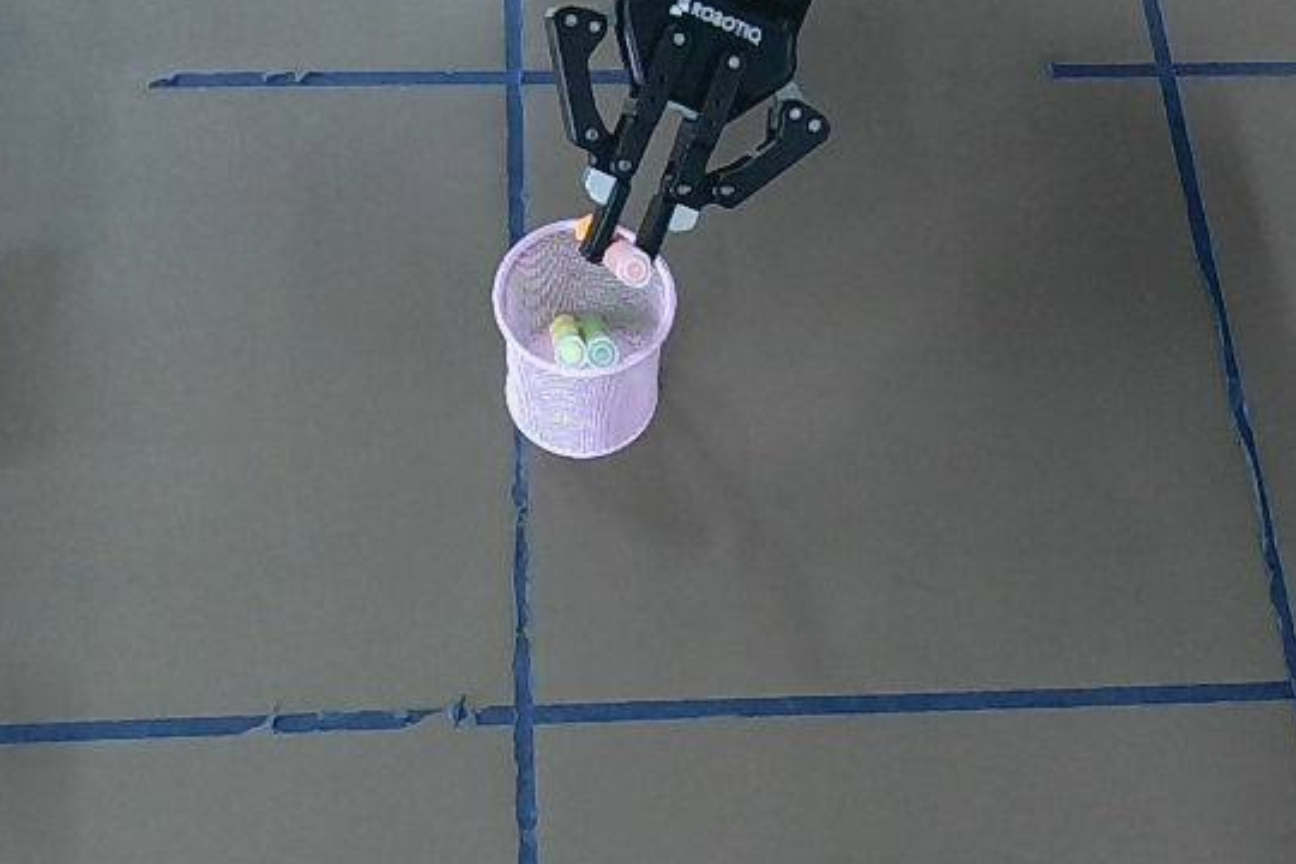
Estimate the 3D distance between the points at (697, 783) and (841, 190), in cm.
36.8
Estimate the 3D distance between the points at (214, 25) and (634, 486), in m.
0.40
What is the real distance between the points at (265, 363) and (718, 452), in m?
0.25
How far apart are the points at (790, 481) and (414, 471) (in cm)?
20.2
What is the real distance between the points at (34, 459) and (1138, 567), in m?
0.59
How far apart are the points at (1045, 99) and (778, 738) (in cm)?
44.3
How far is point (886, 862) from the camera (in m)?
0.81
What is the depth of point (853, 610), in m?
0.86
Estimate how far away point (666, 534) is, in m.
0.88
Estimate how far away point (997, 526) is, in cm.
88.7
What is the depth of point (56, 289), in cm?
92.1
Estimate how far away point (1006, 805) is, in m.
0.82
